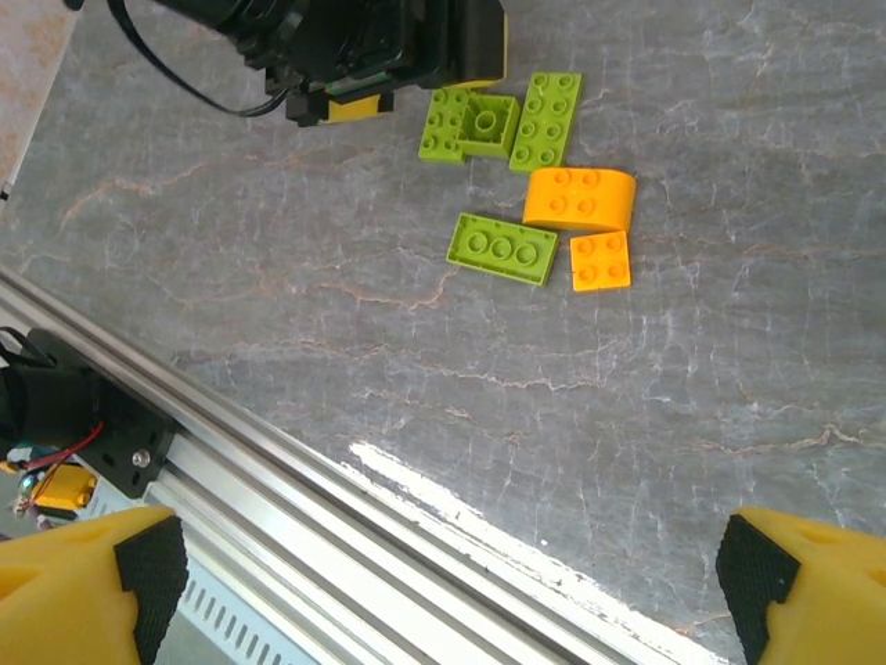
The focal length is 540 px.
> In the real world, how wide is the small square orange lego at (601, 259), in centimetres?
3.2cm
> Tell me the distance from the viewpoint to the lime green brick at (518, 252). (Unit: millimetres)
328mm
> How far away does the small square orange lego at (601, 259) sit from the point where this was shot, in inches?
12.1in
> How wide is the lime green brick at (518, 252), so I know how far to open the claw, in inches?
1.2in
